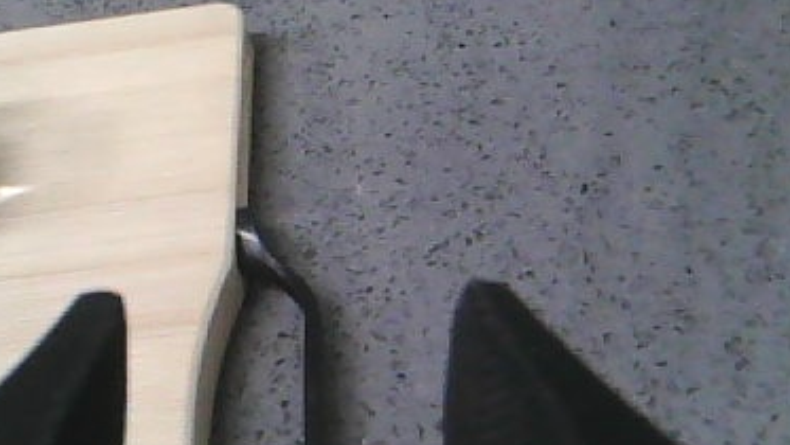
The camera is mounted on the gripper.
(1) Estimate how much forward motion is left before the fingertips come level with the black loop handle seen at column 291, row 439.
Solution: ~89 mm.
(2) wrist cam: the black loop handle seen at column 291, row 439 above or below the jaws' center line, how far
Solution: Down: 85 mm.
